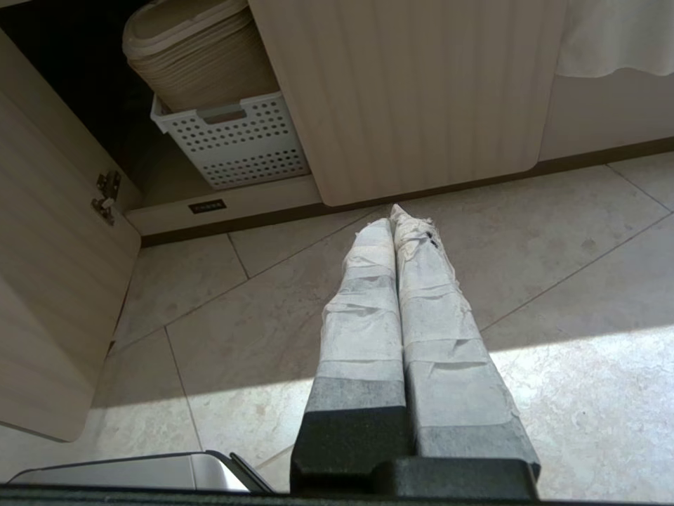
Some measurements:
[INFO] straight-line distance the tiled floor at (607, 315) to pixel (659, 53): 40.7cm
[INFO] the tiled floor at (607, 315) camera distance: 70.5cm
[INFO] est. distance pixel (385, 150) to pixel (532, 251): 32.1cm
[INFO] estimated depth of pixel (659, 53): 65.0cm
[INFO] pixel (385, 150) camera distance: 79.1cm
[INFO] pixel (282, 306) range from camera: 86.2cm
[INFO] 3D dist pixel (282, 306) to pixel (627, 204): 66.9cm
